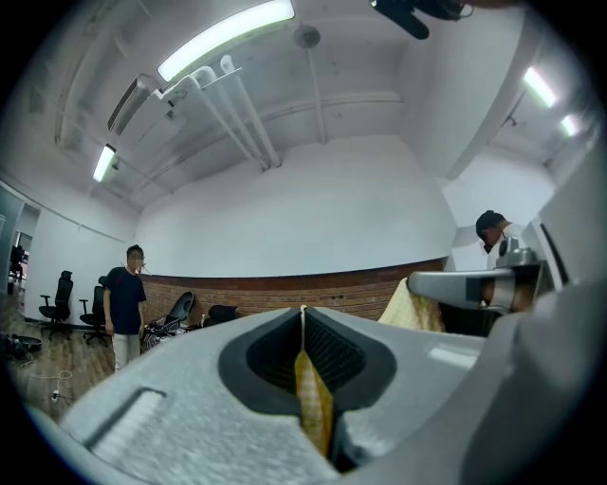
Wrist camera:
Input: Please estimate how far point (250, 121) lies from point (349, 271). (Unit: m) Just the number.
Output: 1.97
Input: how far away is point (377, 120) from point (303, 221)
(Unit: m) Just the number.
Output: 1.61
Input: How far does point (337, 116) lie from the point of view of this shot, in m? Just the number.
Output: 1.36
Input: Farther one, point (349, 271) or point (219, 170)?
Output: point (219, 170)
Input: Based on this photo, what's the distance between point (310, 250) and point (337, 116), in m? Just the number.
Output: 1.61
Input: I want to know how far point (250, 121) is from the camera. (Unit: m) Just the number.
Output: 1.35
